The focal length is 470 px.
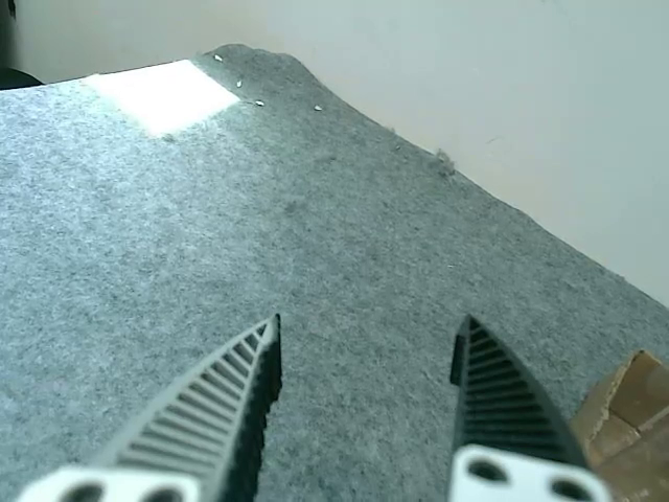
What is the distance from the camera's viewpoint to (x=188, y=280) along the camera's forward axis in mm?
326

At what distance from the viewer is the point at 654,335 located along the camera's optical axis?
44.3cm

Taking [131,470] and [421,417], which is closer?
[131,470]

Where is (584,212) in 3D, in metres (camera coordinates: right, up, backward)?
(0.265, 0.043, -0.497)

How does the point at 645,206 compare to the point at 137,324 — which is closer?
the point at 137,324

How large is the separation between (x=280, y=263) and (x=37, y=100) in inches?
9.81

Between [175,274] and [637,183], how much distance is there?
430 millimetres

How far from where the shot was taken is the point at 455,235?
46.1cm

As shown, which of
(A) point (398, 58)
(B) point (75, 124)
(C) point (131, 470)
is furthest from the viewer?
(A) point (398, 58)

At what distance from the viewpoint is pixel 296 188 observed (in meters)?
0.435

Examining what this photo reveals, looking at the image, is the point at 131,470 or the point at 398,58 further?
the point at 398,58

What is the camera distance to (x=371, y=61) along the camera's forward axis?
575 mm

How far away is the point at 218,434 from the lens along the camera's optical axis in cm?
8.3

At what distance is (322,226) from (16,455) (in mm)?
263

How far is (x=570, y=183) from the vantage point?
0.494m

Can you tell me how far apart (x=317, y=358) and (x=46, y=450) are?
0.529 ft

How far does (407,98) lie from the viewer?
564mm

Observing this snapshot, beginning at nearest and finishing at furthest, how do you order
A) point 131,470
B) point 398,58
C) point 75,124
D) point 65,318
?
1. point 131,470
2. point 65,318
3. point 75,124
4. point 398,58

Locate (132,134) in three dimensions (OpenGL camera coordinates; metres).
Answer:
(-0.172, 0.102, -0.406)

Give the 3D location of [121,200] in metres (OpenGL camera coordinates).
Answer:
(-0.157, 0.040, -0.353)

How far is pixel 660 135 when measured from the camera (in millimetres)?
427

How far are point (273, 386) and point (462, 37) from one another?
48.2cm

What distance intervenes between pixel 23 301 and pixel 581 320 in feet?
1.424
